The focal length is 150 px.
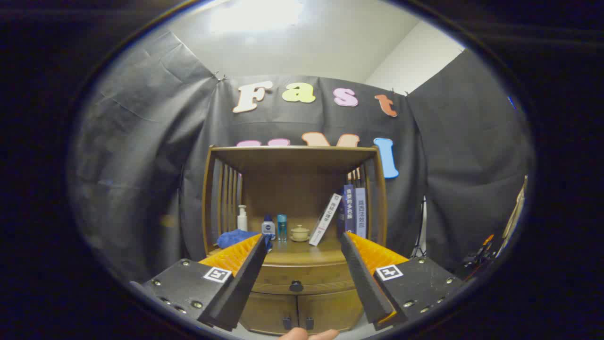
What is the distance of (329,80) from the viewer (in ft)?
3.57

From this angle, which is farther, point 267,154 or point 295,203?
point 295,203

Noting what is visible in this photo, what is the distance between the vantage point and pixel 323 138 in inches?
35.36

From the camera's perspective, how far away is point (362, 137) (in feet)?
3.08

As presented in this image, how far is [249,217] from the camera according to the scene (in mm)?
720

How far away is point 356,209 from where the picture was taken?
513 mm

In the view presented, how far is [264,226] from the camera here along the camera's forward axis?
649mm

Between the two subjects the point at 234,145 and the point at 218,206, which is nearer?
the point at 218,206

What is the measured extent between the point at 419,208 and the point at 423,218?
0.13 meters

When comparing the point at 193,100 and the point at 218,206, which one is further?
the point at 193,100

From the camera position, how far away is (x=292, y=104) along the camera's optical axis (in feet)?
3.13

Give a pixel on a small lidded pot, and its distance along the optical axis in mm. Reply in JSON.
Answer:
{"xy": [299, 233], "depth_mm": 620}

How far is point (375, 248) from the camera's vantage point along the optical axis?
0.10 meters

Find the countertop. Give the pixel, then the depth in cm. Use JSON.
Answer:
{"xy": [306, 257], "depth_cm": 42.5}

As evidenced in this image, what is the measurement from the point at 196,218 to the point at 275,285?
23.93 inches

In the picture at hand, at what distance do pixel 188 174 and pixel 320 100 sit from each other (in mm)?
1033

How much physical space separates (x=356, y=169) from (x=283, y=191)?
376 mm

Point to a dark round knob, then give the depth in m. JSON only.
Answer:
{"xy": [296, 285], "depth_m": 0.340}

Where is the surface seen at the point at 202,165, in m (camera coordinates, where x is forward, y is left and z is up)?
(0.761, 0.604, 0.076)

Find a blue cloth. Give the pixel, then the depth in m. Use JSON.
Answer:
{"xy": [233, 237], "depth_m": 0.447}

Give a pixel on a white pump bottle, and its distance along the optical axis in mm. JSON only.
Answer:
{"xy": [242, 218], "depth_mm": 620}

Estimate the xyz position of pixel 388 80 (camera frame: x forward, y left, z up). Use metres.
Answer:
(1.395, -1.071, 1.405)
